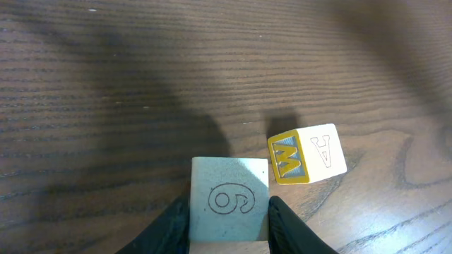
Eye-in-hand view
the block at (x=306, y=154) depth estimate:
12 cm
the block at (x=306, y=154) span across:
3 cm
